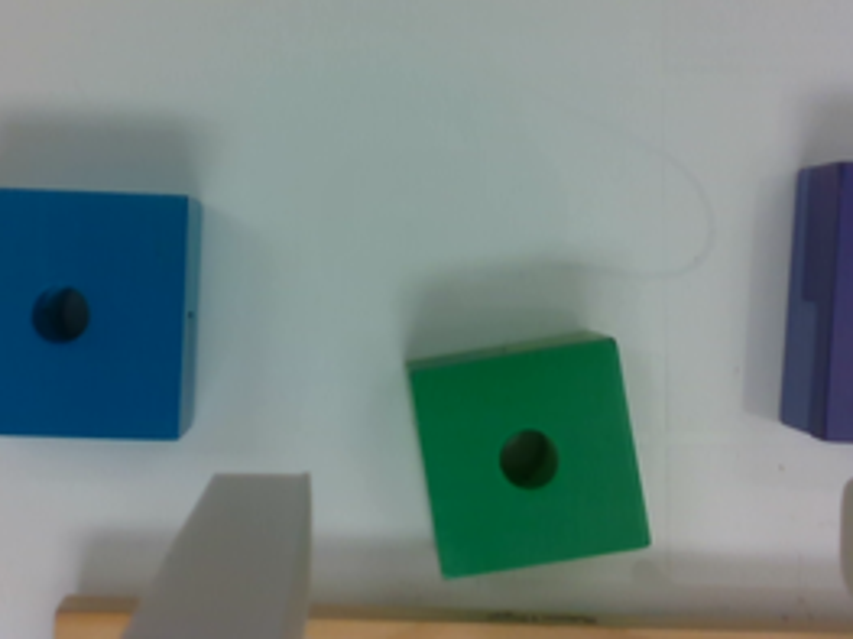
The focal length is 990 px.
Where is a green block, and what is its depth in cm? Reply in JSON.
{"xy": [523, 423], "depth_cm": 27.9}
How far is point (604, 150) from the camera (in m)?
0.31
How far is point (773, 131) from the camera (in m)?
0.31
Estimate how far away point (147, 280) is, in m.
0.28
